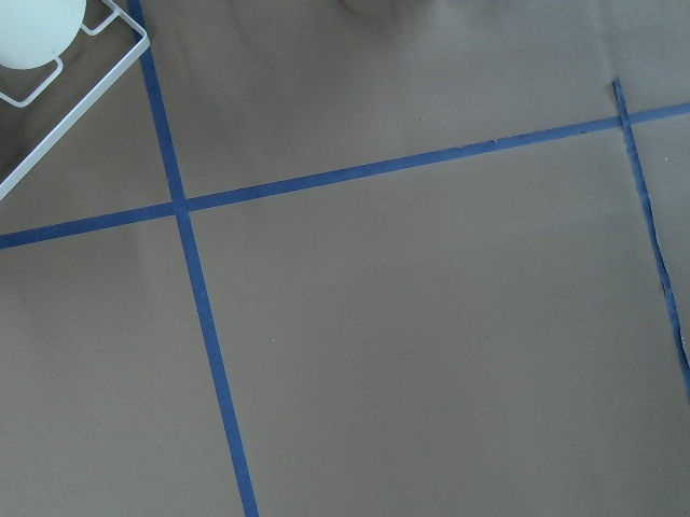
[request] Who's closer to the camera, the spot at pixel x=529, y=363 or the spot at pixel x=28, y=81?
[reply] spot at pixel x=28, y=81
[request] Next, the distance between the spot at pixel x=297, y=99 and the spot at pixel x=380, y=304. Give it in m. Just the number.
[reply] 0.176
[request] Please report the distance between the lens and the spot at pixel x=298, y=105. Give it in m. Just the number.
[reply] 0.399
